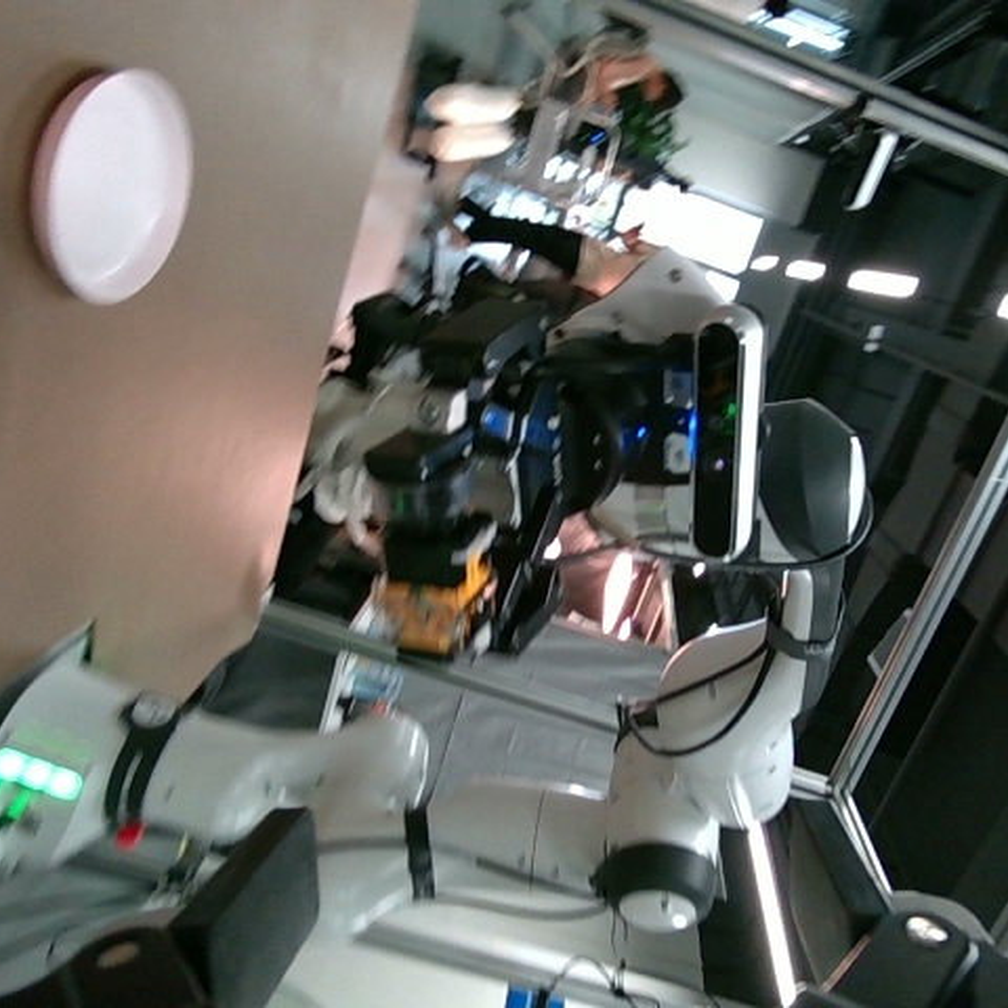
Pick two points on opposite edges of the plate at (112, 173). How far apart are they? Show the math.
True size ≈ 18.0 cm
Edges: (112, 72), (112, 303)
Size in pixels = 303 − 72 = 231 px
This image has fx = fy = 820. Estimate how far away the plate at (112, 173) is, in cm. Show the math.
Distance from the camera = focal length × true size / size in pixels = 820 × 18.0 / 231 = 63.9 cm
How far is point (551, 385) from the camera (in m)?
0.346
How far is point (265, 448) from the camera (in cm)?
121.7
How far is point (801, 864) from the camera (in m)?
0.141
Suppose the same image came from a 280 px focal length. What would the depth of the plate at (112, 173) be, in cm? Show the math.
Distance from the camera = focal length × true size / size in pixels = 280 × 18.0 / 231 = 21.8 cm
